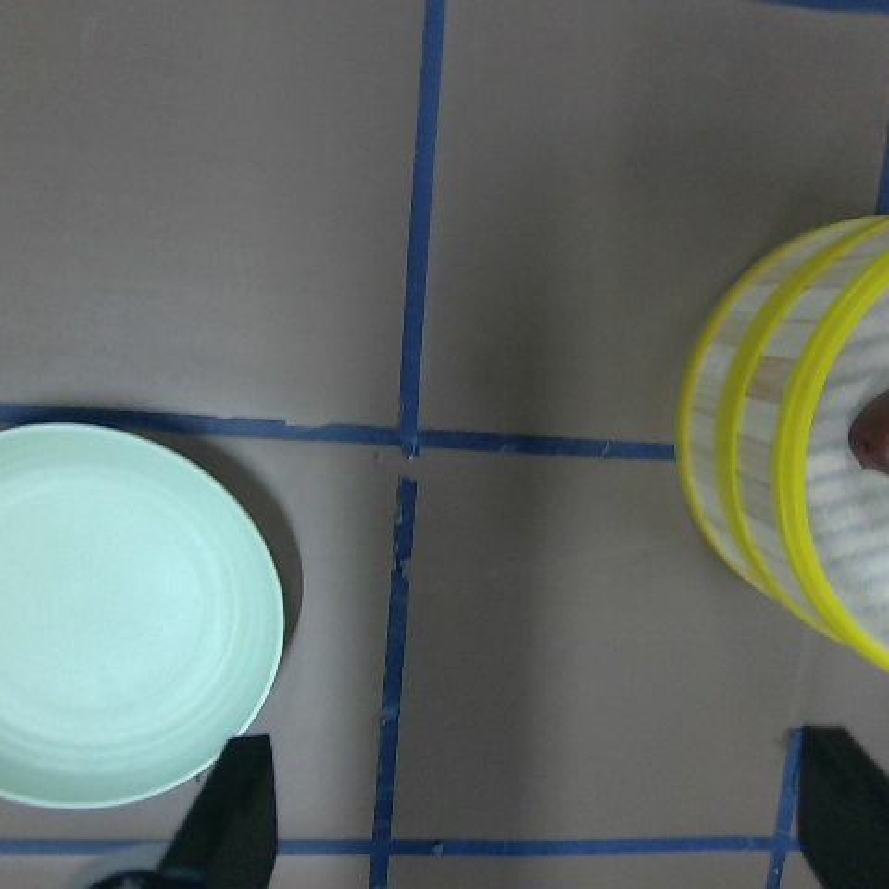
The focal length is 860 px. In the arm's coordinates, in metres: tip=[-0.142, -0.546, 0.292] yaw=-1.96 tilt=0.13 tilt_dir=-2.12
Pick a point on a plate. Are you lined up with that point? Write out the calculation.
Plate: at (75, 593)
Spot straight below the gripper: (418, 482)
Offset right in the image ≈ -0.177 m
Offset up in the image ≈ -0.050 m
Image right, in the arm's axes = (cos(yaw), sin(yaw)) = (cos(-1.96), sin(-1.96)) = (-0.379, -0.925)
Image up, in the arm's axes = (-sin(yaw), cos(yaw)) = (0.925, -0.379)
Move = offset right × image right + offset up × image up = -0.177 × (-0.379, -0.925) + (-0.050) × (0.925, -0.379) = (0.021, 0.183) m
Goal = tip + move = (-0.142, -0.546) + (0.021, 0.183) = (-0.121, -0.363) m
Length of the move = √(0.021² + 0.183²) = 0.184 m
Lined up (within 0.02 m)? 0.184 ≥ 0.02, so no
